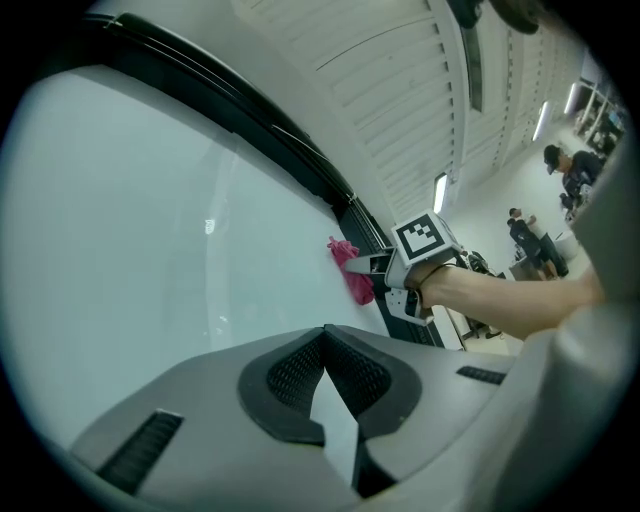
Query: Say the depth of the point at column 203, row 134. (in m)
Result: Around 0.175 meters.
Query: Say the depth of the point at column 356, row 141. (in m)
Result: Around 1.220 meters.
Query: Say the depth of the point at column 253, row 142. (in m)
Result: Around 0.294 meters.
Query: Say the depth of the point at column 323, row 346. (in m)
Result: Around 0.097 meters.
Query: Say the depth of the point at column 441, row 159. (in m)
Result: Around 1.787 meters.
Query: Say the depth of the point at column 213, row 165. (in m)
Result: Around 0.168 meters.
